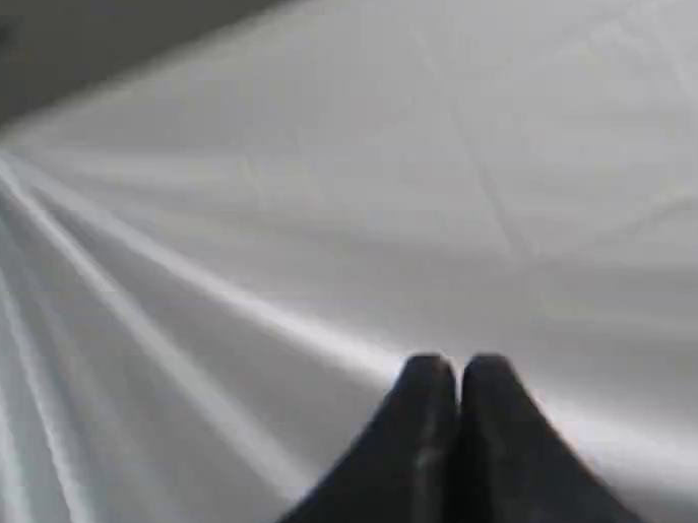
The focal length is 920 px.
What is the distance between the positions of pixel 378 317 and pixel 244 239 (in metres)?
0.221

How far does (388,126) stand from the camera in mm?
1255

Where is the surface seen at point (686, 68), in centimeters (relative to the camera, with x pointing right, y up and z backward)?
(43.1, 24.7, -113.6)

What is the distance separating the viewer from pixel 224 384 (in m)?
1.333

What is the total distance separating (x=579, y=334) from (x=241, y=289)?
0.476m

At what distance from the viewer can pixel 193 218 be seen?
1.344m

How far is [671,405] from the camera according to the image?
1.170 meters

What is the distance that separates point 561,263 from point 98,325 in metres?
0.652

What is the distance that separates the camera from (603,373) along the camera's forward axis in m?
1.194

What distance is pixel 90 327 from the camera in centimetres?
136.6

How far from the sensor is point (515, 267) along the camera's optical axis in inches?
48.03

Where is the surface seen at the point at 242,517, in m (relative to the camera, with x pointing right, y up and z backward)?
(-0.141, -0.345, -1.312)

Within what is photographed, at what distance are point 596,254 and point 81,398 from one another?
0.748 m

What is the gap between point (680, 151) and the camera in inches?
45.09

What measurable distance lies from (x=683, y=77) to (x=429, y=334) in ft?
1.569

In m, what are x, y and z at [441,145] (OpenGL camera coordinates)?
(0.124, 0.156, -1.237)

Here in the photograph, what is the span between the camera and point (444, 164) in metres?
1.238

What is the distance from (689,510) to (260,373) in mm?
594
